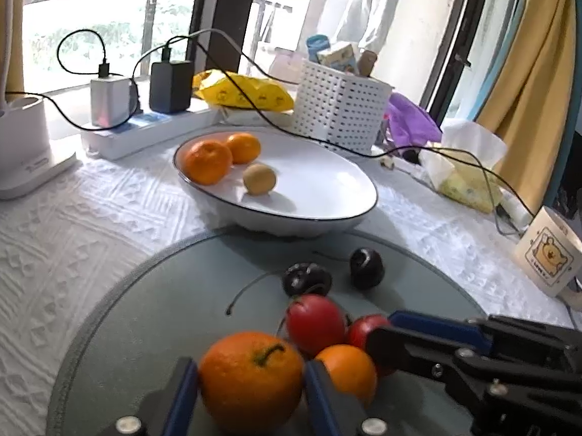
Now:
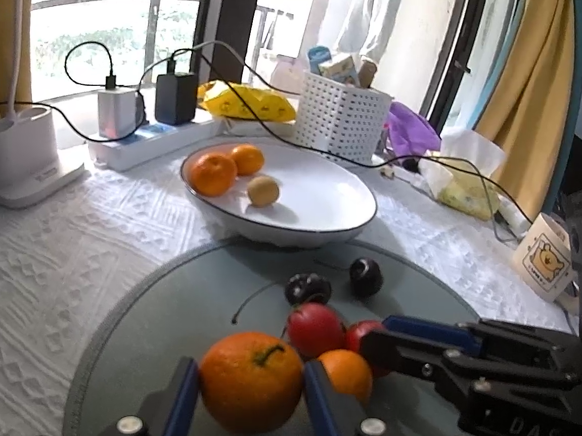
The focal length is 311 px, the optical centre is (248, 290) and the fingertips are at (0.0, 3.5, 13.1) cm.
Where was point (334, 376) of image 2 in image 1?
[336, 374]
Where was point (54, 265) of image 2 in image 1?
[42, 257]
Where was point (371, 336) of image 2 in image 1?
[378, 333]
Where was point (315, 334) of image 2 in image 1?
[315, 328]
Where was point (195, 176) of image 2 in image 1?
[189, 163]
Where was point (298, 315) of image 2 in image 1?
[297, 306]
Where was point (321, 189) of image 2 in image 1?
[320, 178]
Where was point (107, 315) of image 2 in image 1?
[94, 308]
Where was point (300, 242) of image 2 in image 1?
[298, 231]
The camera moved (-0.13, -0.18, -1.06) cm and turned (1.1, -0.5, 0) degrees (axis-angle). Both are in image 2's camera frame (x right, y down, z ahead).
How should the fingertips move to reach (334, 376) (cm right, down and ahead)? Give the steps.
Same point in image 1: (336, 374)
Lens distortion: small
Corrected for the turn = (336, 374) rotated by (-1.1, 0.5, 0) degrees = (339, 381)
Parallax in x = 339 - 334 = 5 px, too small to triangulate
Estimated depth: about 13.5 cm
Right of the camera: about 4.0 cm
Down from the camera: about 3.9 cm
From the fingertips = (right, down, depth) - fingertips = (4.0, 3.9, 13.5) - (0.0, 3.5, 13.1) = (4.0, 0.4, 0.4) cm
If I closed now, would that point be between the fingertips? maybe
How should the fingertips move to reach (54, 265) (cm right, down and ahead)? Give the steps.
Same point in image 1: (42, 257)
Lens distortion: too large to triangulate
Estimated depth: about 18.8 cm
Right of the camera: about -13.6 cm
Down from the camera: about -1.8 cm
From the fingertips = (right, down, depth) - fingertips = (-13.6, -1.8, 18.8) - (0.0, 3.5, 13.1) = (-13.6, -5.3, 5.7) cm
If I closed now, would that point be between the fingertips? no
